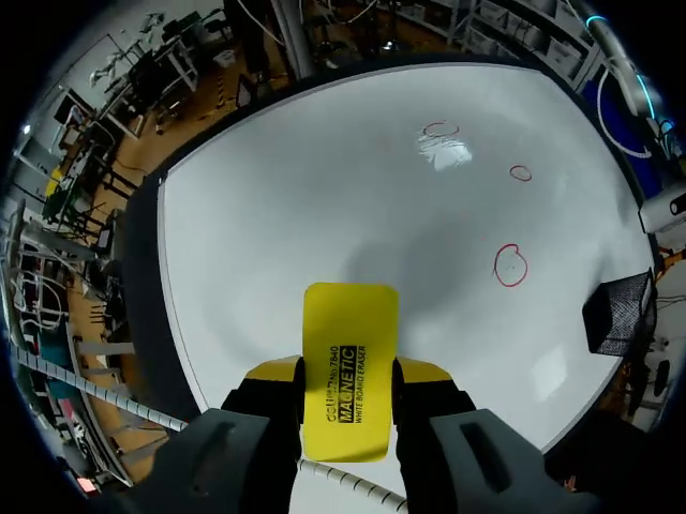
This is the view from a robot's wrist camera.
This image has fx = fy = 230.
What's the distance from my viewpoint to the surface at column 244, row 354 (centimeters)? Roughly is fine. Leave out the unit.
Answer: 19
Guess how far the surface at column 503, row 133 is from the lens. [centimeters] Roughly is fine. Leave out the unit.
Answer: 21
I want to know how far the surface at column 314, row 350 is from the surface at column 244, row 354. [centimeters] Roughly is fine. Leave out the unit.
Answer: 13
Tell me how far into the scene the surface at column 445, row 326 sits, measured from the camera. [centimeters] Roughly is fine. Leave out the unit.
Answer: 17
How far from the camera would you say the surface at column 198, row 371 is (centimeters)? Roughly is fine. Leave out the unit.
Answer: 19
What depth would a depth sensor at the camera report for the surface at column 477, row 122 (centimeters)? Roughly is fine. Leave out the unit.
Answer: 21
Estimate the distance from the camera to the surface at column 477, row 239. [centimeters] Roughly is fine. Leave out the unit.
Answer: 19
